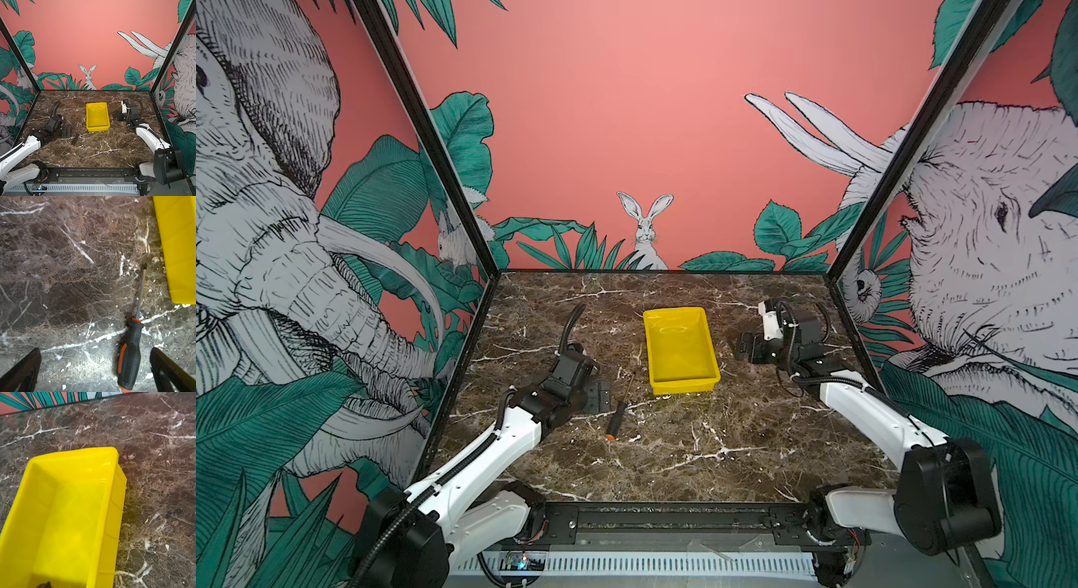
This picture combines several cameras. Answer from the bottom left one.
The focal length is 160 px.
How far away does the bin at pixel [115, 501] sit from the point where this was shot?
About 0.233 m from the camera.

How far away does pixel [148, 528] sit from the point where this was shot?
About 0.237 m from the camera.

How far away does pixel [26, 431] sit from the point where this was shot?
About 0.528 m from the camera.

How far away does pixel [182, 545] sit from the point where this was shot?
About 0.202 m from the camera.

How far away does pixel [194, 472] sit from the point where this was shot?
About 0.236 m from the camera.

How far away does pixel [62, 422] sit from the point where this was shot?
About 0.464 m from the camera.

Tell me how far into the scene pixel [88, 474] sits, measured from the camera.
Somewhere near 0.298 m.

